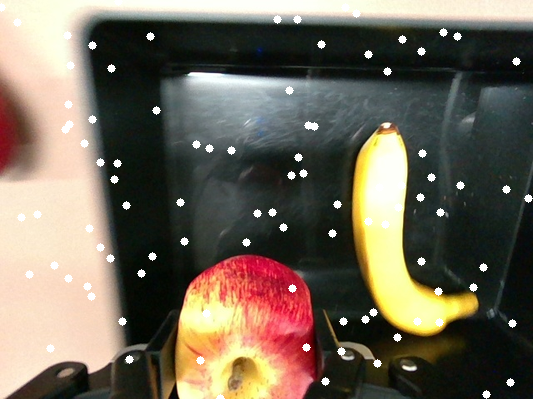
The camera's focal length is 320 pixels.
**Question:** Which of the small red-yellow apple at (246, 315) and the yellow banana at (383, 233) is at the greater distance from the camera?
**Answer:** the yellow banana

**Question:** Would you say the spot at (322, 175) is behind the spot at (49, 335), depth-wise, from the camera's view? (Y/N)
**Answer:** N

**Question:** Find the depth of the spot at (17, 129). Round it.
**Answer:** about 10 inches

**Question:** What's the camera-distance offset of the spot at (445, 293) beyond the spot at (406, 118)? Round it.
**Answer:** about 2 inches

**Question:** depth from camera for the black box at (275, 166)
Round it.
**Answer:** about 10 inches

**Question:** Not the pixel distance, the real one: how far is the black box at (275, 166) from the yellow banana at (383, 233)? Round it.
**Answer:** about 4 inches

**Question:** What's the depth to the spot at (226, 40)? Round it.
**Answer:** about 7 inches

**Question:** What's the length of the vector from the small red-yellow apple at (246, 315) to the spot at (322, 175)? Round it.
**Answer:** about 6 inches

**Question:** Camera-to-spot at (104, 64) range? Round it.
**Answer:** about 6 inches

